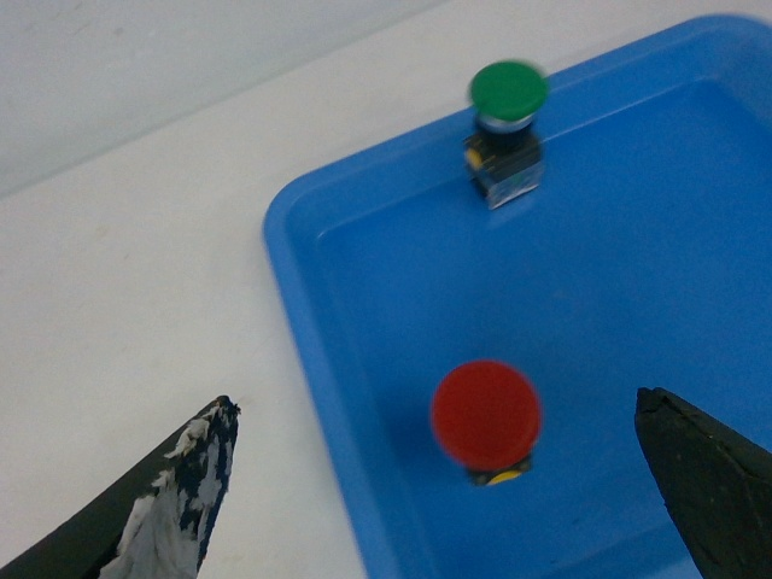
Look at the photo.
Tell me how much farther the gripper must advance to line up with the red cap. 0.047m
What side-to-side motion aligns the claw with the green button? Right by 0.043m
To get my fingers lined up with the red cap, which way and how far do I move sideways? Right by 0.021m
